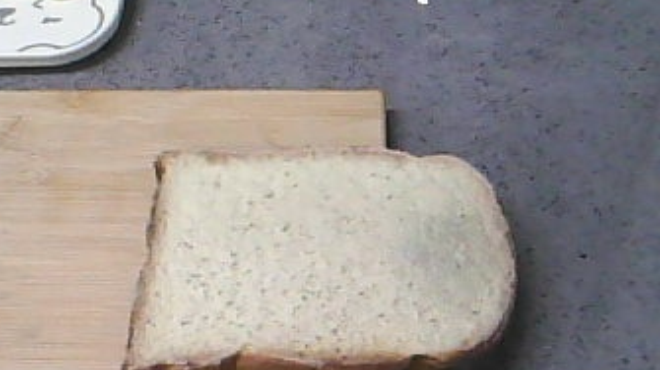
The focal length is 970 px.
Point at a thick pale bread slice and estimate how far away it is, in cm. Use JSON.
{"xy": [328, 272], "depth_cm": 35.9}
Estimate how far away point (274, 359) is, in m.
0.336
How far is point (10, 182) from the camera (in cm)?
43.1
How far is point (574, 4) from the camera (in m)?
0.502
